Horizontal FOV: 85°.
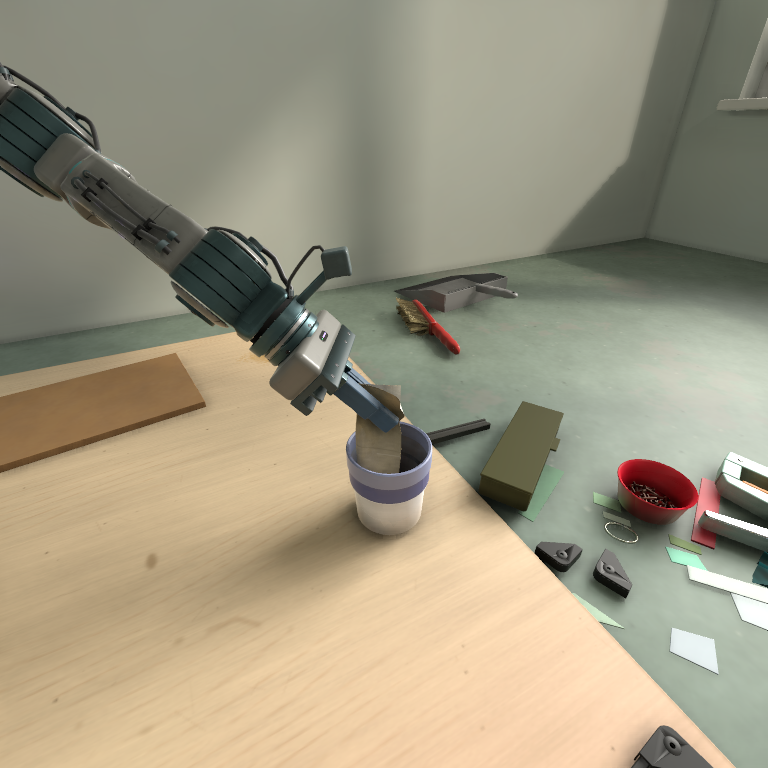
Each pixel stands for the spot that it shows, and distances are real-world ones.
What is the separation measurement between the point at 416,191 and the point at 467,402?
30.77 inches

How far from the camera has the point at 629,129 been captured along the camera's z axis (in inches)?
58.52

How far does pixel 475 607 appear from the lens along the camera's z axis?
410 millimetres

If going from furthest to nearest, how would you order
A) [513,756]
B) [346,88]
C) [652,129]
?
[652,129], [346,88], [513,756]

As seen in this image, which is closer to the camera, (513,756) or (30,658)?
(513,756)

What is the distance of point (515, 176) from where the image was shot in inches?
53.65

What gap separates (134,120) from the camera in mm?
877

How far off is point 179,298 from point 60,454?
42.1cm

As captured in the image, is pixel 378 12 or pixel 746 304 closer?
pixel 378 12

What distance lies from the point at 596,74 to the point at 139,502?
5.545 feet

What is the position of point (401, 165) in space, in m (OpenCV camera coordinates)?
(0.049, -0.613, 1.177)

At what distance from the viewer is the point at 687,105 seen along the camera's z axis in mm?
1542

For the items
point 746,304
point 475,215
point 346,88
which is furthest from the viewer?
point 475,215

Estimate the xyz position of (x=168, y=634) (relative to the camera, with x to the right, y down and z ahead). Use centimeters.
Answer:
(-20.1, 23.3, 39.1)

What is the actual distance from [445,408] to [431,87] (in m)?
0.922

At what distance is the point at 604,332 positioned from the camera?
97.4 centimetres

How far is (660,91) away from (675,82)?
7.4 cm

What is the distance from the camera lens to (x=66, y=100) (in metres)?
0.818

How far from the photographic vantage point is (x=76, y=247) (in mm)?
932

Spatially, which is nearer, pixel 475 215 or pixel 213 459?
pixel 213 459

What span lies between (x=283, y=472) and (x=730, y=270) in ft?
5.206

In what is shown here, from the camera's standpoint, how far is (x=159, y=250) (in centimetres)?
37.4

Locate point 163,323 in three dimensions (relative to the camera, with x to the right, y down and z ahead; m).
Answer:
(-0.548, -0.150, 1.043)
